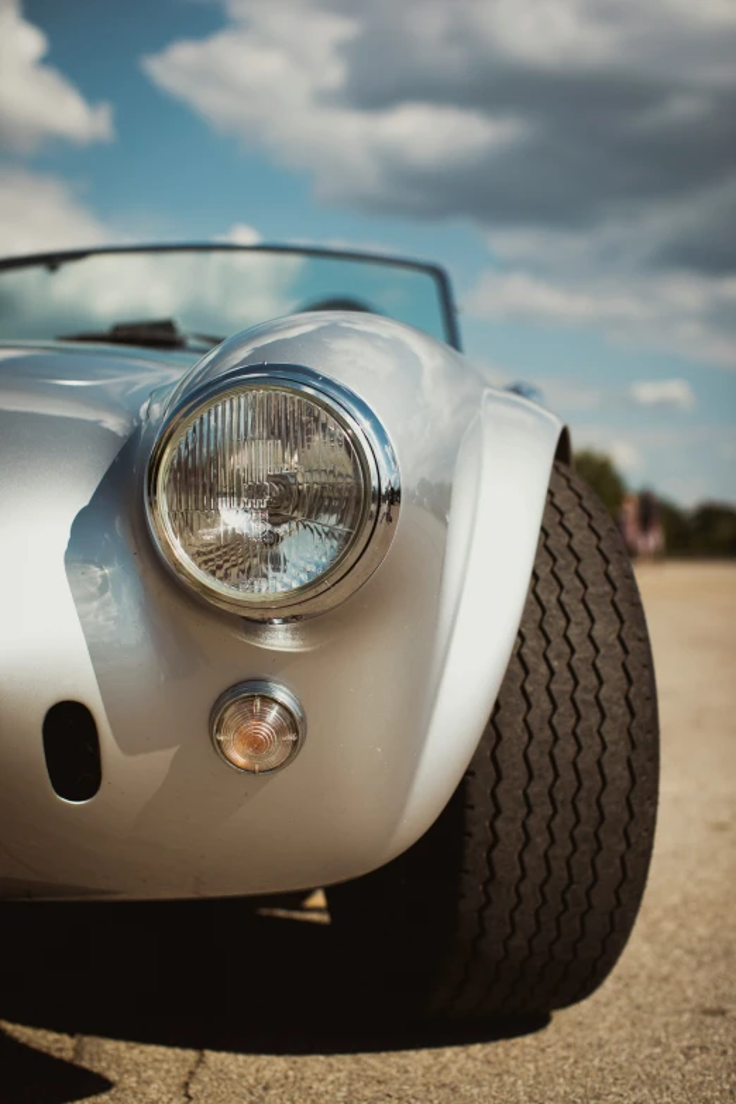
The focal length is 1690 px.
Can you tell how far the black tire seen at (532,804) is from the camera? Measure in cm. 146.0 centimeters
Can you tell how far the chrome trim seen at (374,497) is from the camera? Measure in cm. 128.8 centimeters
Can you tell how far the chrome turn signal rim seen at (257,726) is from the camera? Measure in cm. 130.1 centimeters
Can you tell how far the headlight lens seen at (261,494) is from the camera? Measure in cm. 128.9 centimeters
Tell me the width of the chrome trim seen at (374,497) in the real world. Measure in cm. 19.4 centimeters
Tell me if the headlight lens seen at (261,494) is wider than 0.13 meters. Yes
